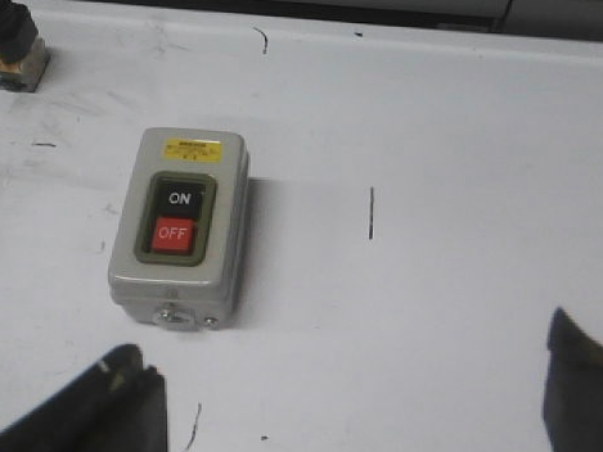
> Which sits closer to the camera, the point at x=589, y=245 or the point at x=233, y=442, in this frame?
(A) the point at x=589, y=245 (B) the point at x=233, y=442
(B)
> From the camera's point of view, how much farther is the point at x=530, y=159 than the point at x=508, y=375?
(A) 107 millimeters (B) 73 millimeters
(B)
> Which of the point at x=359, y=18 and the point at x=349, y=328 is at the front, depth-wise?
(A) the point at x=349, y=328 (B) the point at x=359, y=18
(A)
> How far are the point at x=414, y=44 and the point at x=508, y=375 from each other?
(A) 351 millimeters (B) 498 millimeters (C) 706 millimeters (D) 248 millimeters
(D)
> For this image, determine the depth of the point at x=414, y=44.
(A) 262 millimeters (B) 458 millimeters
(B)
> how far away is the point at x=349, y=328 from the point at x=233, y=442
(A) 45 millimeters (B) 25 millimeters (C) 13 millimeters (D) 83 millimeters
(D)
